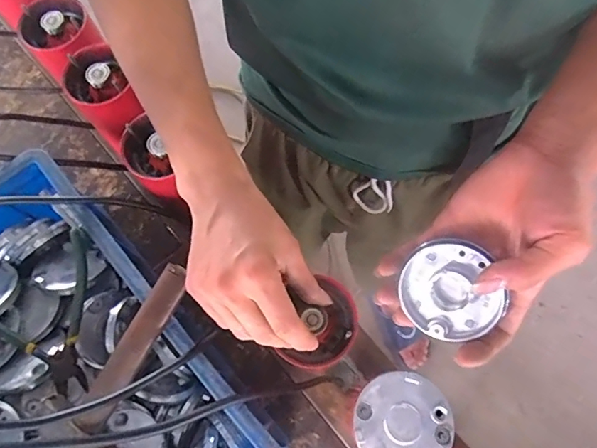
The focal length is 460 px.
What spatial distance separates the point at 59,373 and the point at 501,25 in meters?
0.462

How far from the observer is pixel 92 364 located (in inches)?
17.79

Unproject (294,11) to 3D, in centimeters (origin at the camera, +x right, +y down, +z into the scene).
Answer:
(-0.3, -14.8, 31.6)

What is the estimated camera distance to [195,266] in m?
0.340

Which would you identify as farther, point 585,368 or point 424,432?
point 585,368

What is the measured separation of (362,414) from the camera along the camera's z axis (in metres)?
0.356

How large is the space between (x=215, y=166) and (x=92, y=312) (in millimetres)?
211

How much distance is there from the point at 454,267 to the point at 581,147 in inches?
4.42

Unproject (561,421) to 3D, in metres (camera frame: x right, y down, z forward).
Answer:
(0.734, 0.550, 1.272)

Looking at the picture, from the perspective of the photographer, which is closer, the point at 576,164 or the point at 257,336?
the point at 576,164

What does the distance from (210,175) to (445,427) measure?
0.264 metres

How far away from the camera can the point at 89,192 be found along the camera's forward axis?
0.622m

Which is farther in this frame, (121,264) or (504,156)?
(121,264)

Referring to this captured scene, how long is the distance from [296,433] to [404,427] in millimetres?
192

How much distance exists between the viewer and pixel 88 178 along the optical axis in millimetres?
623

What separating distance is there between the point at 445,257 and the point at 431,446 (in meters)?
0.144

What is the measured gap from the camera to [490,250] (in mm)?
329

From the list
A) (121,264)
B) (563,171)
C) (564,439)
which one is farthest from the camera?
(564,439)

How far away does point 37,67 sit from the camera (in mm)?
692

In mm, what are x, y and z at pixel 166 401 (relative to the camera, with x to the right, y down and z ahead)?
(-127, 171, 439)

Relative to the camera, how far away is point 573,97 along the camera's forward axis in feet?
1.040

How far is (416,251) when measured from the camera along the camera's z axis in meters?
0.336

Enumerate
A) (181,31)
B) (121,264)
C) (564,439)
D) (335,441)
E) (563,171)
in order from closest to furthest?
(563,171), (181,31), (121,264), (335,441), (564,439)
